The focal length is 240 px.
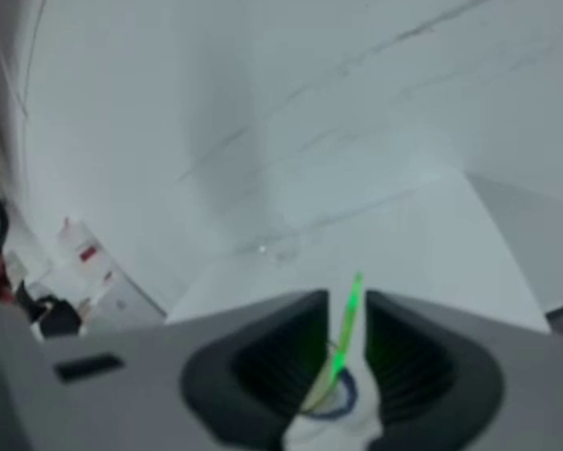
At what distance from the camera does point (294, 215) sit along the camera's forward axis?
67.3 cm

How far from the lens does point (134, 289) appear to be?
158.4 centimetres

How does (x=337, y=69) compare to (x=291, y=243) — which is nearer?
(x=337, y=69)

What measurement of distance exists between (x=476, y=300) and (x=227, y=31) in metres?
0.671

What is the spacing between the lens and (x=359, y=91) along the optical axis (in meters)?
0.406

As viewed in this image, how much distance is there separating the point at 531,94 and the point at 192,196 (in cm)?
94.8

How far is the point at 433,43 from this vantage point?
291 millimetres

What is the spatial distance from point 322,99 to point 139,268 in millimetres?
1408

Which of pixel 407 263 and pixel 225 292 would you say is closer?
pixel 407 263

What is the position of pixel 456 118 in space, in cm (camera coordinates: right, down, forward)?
(33.5, -20.0, 35.2)

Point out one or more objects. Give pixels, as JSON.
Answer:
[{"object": "star stick", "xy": [343, 346]}]

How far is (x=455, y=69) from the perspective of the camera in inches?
11.81

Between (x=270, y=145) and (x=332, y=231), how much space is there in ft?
0.860

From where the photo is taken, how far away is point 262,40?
420 millimetres

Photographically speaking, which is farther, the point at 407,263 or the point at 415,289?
the point at 407,263

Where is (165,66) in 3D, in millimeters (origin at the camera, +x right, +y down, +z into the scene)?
(-334, -402, 551)

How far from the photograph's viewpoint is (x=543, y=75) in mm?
219

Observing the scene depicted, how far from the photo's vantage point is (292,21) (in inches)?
14.66
